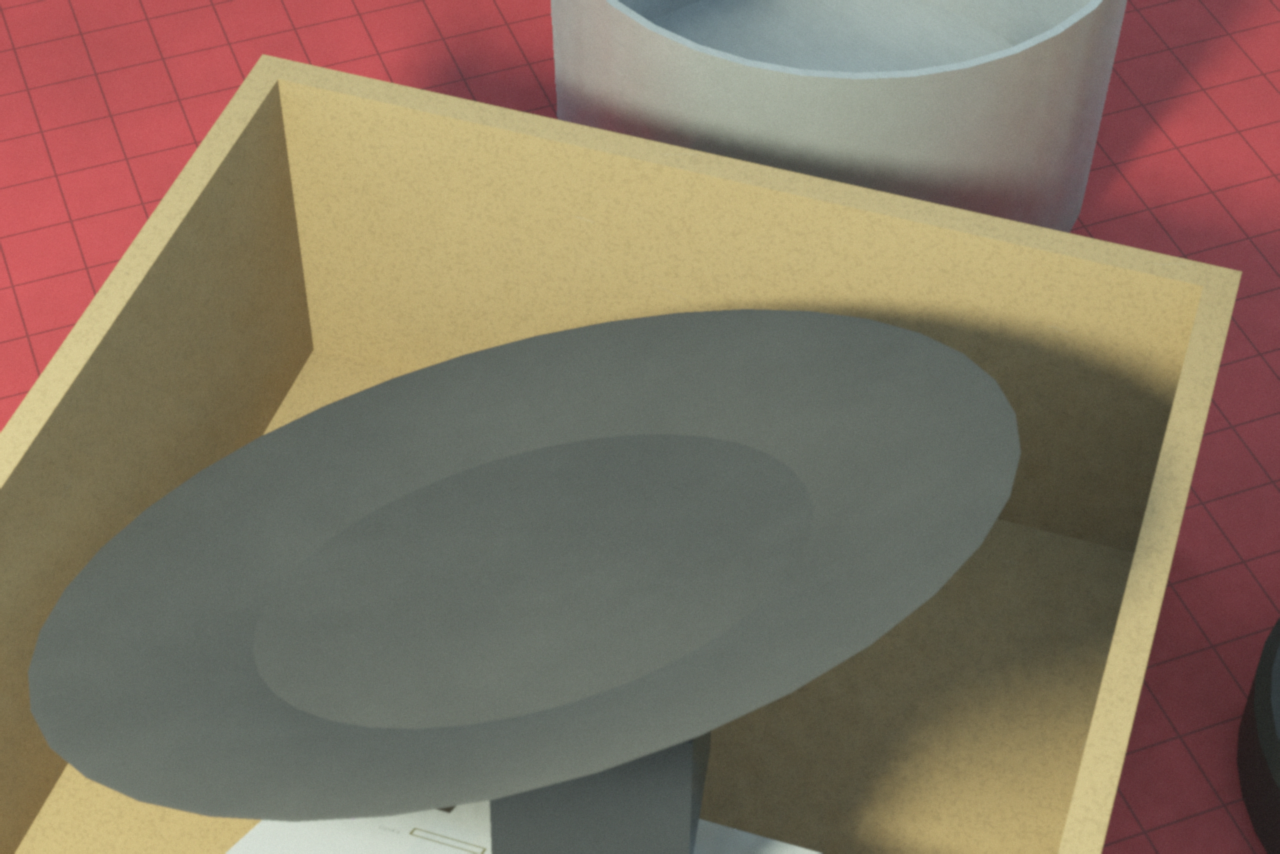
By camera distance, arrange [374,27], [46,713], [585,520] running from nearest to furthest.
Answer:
1. [46,713]
2. [585,520]
3. [374,27]

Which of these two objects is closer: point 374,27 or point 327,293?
point 327,293

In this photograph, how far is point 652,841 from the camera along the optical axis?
59.0 cm

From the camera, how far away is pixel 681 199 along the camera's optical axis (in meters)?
0.729

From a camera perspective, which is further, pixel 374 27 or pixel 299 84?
pixel 374 27

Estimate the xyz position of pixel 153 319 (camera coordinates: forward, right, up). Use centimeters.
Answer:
(70.2, -13.9, 3.1)

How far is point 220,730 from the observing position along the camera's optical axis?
564 millimetres

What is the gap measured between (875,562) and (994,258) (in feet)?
0.573

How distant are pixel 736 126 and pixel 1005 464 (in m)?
0.237

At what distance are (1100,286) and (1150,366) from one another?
0.106 ft

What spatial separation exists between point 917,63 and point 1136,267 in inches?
10.34

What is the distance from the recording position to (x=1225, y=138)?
914 millimetres

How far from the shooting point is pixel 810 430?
640 millimetres

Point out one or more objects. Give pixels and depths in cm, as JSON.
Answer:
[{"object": "plate", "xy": [524, 565], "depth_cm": 61.8}]

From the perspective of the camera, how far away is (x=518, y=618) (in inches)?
23.33

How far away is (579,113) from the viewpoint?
2.759ft

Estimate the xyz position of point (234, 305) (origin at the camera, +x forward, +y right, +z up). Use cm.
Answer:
(75.7, -12.5, 3.7)

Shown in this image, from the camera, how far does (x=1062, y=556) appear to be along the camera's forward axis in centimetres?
77.4
